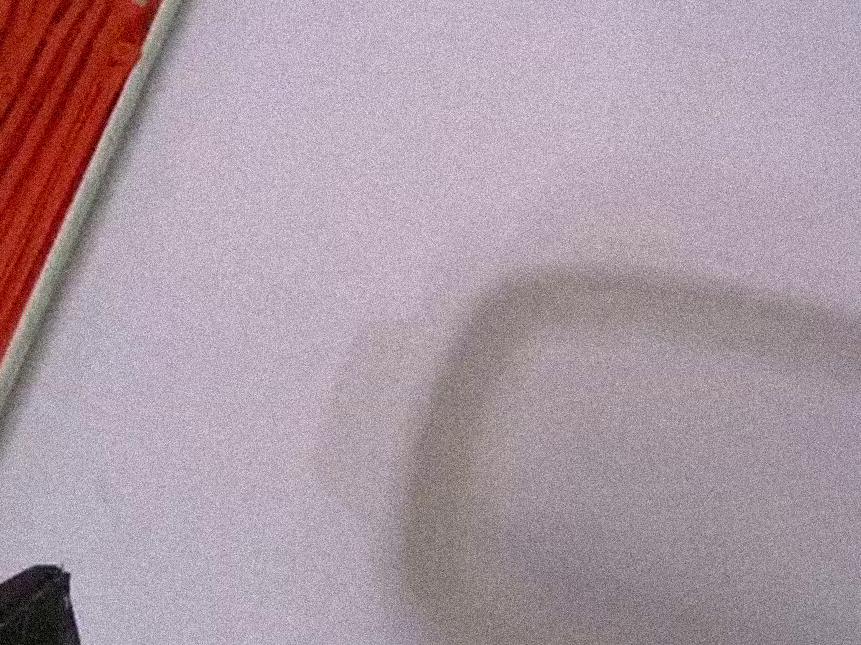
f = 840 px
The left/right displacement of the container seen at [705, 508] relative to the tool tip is 7.5 cm right.
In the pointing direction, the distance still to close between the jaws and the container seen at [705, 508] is 14.6 cm.
